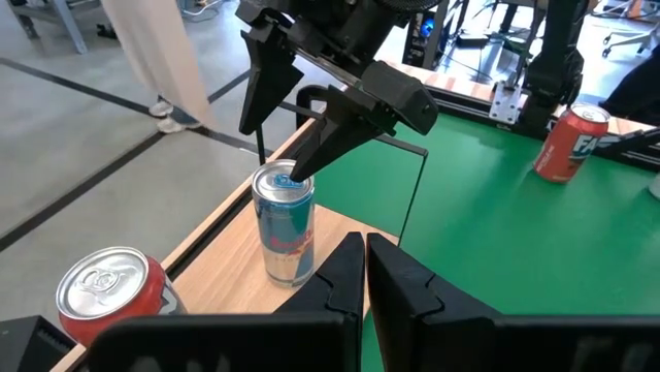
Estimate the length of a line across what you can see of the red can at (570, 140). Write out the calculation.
True size: about 6.5 cm
Opposite edges: (554, 128), (588, 155)
Apparent size = sqrt((588 - 554)^2 + (155 - 128)^2) = 43 px
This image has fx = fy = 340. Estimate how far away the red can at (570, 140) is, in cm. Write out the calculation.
Depth = focal length * true size / apparent size = 340 * 6.5 / 43 = 51.4 cm
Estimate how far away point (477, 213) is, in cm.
51.2
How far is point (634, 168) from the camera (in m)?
0.608
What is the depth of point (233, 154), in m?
1.855
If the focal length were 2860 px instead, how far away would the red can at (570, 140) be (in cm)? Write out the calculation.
Depth = focal length * true size / apparent size = 2860 * 6.5 / 43 = 432.3 cm
